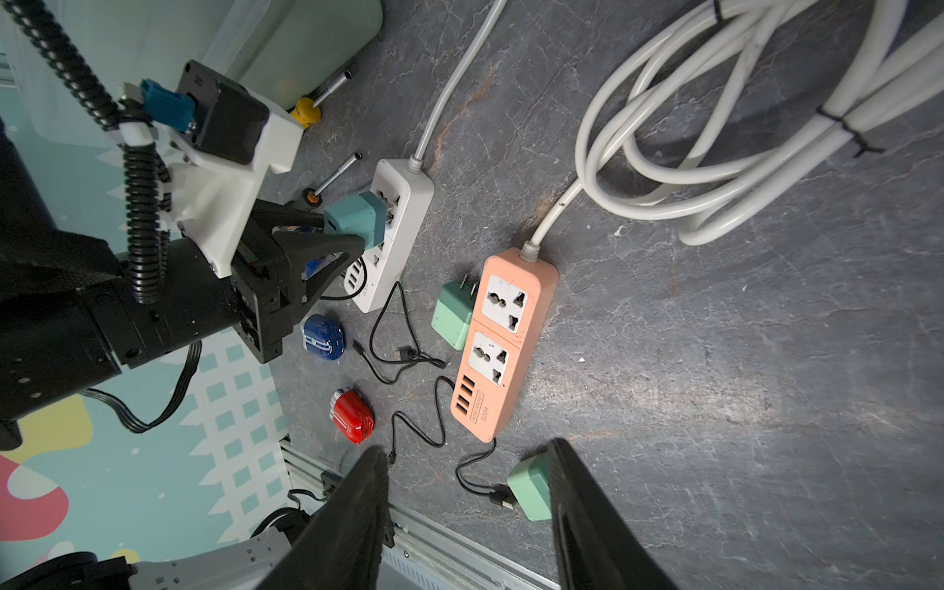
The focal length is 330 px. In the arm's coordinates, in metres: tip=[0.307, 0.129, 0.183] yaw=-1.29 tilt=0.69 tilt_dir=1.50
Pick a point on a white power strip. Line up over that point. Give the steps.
White power strip: at (404, 187)
Spot straight below the gripper: (621, 313)
Offset right in the picture ≈ -0.183 m
Offset up in the picture ≈ 0.082 m
Picture right, in the arm's axes = (cos(yaw), sin(yaw)) = (cos(-1.29), sin(-1.29)) = (0.277, -0.961)
Picture up, in the arm's axes = (-sin(yaw), cos(yaw)) = (0.961, 0.277)
Move = offset right × picture right + offset up × picture up = -0.183 × (0.277, -0.961) + 0.082 × (0.961, 0.277) = (0.028, 0.199) m
Target = tip + move = (0.307, 0.129) + (0.028, 0.199) = (0.335, 0.328) m
Distance to move = √(0.028² + 0.199²) = 0.201 m
Already lined up (within 0.02 m)? 0.201 ≥ 0.02, so no
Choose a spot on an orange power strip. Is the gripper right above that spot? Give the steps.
Orange power strip: at (516, 285)
Spot straight below the gripper: (621, 313)
Offset right in the picture ≈ -0.066 m
Offset up in the picture ≈ 0.015 m
Picture right, in the arm's axes = (cos(yaw), sin(yaw)) = (cos(-1.29), sin(-1.29)) = (0.277, -0.961)
Picture up, in the arm's axes = (-sin(yaw), cos(yaw)) = (0.961, 0.277)
Move = offset right × picture right + offset up × picture up = -0.066 × (0.277, -0.961) + 0.015 × (0.961, 0.277) = (-0.004, 0.068) m
Target = tip + move = (0.307, 0.129) + (-0.004, 0.068) = (0.303, 0.197) m
Distance to move = √((-0.004)² + 0.068²) = 0.068 m
Lined up (within 0.02 m)? 0.068 ≥ 0.02, so no
